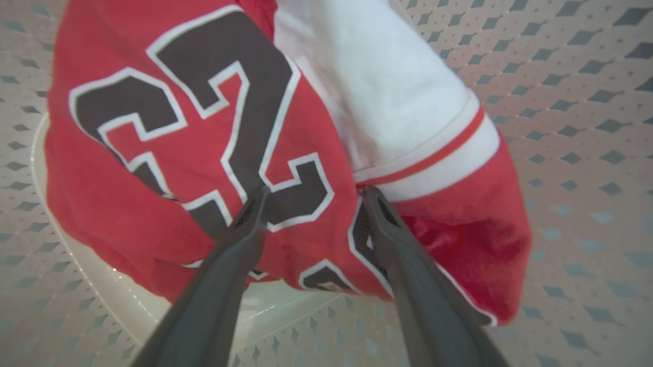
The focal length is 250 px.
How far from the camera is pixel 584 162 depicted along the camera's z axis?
0.328 ft

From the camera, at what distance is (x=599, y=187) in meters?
0.095

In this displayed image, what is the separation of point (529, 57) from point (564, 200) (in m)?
0.065

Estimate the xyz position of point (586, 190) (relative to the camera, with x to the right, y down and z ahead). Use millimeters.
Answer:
(106, 6, 98)

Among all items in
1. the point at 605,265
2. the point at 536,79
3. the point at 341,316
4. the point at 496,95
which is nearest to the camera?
the point at 605,265

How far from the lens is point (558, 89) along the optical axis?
0.103m

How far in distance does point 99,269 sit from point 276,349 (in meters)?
0.122

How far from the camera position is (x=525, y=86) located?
115 millimetres

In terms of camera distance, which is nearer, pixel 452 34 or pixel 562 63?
pixel 562 63

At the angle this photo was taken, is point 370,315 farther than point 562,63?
Yes

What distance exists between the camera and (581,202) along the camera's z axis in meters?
0.099

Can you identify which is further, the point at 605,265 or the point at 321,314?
the point at 321,314

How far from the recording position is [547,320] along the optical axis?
0.089 meters

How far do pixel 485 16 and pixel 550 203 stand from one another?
0.092 meters

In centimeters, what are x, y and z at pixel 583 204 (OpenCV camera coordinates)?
(10.4, 1.1, 9.8)

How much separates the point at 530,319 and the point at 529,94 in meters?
0.098

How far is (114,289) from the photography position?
0.492ft

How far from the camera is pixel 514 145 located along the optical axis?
12.9cm

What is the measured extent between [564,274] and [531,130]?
2.62 inches

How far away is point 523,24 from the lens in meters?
0.104

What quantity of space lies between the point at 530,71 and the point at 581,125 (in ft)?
0.105

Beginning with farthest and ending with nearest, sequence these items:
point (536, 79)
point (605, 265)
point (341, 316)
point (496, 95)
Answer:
1. point (341, 316)
2. point (496, 95)
3. point (536, 79)
4. point (605, 265)

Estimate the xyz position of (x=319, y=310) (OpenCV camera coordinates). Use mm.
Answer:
(-6, 88, 162)
